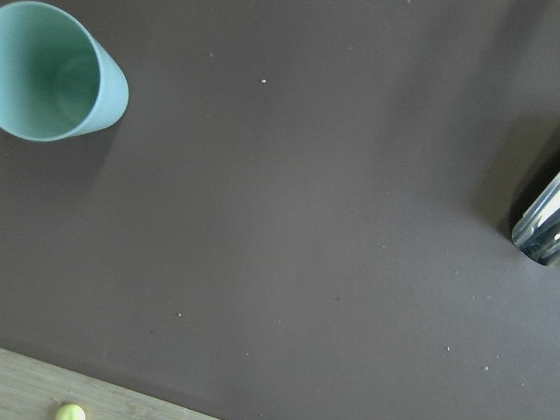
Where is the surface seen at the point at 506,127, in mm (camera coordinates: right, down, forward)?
(182, -66, 341)

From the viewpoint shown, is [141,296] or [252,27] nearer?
[252,27]

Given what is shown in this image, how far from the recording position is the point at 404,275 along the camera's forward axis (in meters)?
0.356

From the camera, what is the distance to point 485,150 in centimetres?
34.3

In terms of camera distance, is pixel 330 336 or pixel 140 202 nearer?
pixel 140 202

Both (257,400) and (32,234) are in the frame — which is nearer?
(32,234)

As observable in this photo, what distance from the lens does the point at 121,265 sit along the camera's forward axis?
0.345 meters

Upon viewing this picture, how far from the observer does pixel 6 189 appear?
1.090 ft

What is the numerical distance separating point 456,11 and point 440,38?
23 millimetres

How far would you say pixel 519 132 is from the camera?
1.122 feet

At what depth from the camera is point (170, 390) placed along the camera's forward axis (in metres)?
0.362

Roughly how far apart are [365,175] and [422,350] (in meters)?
0.160

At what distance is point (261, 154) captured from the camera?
1.105 ft

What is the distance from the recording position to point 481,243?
35.5 cm

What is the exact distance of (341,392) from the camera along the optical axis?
0.369 meters

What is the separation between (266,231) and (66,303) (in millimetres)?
173

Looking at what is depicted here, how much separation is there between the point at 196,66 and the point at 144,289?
0.181 meters

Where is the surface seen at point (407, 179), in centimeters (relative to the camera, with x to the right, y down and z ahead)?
(10.3, -2.5, 34.4)

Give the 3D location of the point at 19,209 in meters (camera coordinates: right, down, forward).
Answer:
(-0.203, 0.000, 0.335)

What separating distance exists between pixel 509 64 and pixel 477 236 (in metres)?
0.139

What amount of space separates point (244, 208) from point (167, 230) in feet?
0.209
